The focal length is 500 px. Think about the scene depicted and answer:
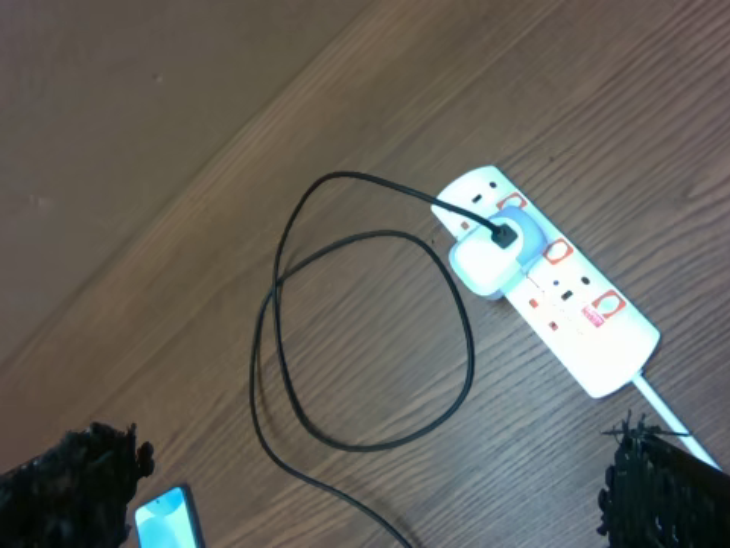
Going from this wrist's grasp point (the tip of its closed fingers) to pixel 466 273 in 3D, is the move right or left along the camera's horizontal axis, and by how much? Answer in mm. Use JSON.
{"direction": "right", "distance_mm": 75}

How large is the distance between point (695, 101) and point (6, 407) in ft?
2.826

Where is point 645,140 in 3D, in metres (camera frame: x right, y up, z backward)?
(0.227, 0.108, -0.390)

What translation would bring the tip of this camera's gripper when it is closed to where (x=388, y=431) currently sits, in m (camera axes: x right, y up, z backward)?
(0.019, -0.103, -0.336)

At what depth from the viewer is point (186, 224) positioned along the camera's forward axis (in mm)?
600

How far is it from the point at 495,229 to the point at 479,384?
0.131 m

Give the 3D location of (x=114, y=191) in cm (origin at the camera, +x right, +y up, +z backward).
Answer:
(-29.0, 9.7, -57.8)

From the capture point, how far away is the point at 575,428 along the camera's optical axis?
367mm

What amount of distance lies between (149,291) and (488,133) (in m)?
0.431

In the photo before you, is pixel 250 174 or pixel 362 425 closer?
pixel 362 425

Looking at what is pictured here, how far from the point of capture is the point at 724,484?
0.068m

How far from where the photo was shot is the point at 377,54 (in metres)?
0.530

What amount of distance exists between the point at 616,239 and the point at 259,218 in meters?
0.360

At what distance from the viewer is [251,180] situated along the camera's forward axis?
1.870 feet

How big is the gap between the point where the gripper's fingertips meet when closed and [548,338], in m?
0.305

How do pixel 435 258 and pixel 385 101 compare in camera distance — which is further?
pixel 385 101

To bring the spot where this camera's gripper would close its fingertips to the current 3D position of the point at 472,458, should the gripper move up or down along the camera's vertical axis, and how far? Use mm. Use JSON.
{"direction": "down", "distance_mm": 114}

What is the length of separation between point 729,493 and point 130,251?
0.670 m

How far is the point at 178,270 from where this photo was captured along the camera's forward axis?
58.8 centimetres

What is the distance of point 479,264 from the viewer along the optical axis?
37.0cm

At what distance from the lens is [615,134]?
402 mm

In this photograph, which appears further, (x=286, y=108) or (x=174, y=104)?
(x=286, y=108)

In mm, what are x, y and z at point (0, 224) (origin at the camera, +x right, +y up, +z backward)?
(-394, 54, -540)

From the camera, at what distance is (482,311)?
41.9 centimetres

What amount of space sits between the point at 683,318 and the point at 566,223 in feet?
0.368

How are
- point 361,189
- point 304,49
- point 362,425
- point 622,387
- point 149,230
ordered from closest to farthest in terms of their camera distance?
point 622,387 → point 362,425 → point 361,189 → point 304,49 → point 149,230

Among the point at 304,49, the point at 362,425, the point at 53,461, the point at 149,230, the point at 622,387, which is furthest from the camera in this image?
the point at 149,230
